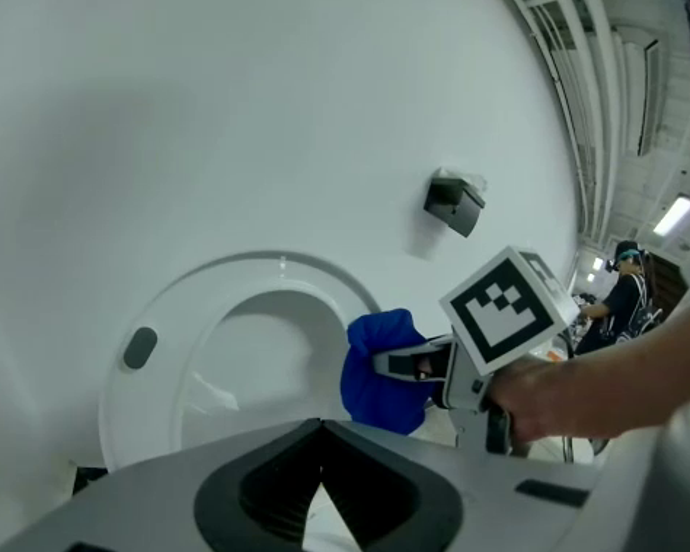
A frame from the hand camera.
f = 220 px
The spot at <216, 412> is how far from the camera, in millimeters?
179 mm

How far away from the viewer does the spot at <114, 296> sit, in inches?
11.4 in

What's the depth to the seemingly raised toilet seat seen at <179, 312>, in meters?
0.155 m

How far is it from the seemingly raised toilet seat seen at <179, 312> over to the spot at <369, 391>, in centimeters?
21.4 cm

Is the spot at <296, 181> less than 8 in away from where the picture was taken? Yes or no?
No

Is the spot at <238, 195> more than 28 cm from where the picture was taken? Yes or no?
Yes

